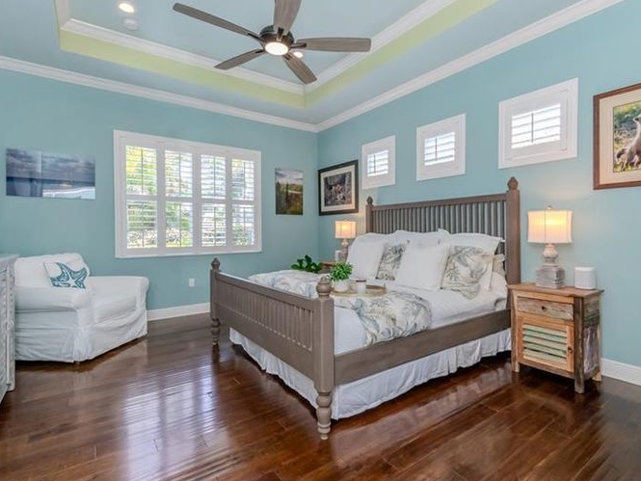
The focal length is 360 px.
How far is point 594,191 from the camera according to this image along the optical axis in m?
2.85

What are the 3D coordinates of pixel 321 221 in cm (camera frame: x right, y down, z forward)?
(2, -32, 614)

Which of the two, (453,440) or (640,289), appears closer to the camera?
(453,440)

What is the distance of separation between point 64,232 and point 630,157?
18.3ft

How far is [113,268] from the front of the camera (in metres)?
4.51

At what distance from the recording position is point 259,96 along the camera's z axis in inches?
194

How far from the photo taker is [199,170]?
509 cm

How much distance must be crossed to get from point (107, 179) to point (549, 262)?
4.91 meters

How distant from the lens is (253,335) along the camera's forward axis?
2881 mm

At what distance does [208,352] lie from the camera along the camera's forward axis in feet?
11.3

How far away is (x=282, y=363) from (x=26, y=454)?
1.51 meters

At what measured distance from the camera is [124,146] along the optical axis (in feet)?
15.0

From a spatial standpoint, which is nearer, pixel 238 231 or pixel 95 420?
pixel 95 420

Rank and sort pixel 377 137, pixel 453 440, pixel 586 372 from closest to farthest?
pixel 453 440 < pixel 586 372 < pixel 377 137

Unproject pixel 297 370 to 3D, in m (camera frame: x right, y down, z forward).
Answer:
(-0.16, 0.88, 2.40)

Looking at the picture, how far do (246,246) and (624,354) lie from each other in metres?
4.56

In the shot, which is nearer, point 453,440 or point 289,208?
point 453,440

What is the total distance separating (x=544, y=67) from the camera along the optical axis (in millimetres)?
3160

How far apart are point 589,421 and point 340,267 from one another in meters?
1.89

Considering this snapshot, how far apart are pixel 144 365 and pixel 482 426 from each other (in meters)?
2.69

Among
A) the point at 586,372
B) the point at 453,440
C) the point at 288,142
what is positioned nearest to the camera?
the point at 453,440

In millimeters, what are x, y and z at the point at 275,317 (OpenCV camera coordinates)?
(-328, 563, 2589)

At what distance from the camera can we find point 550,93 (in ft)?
10.2
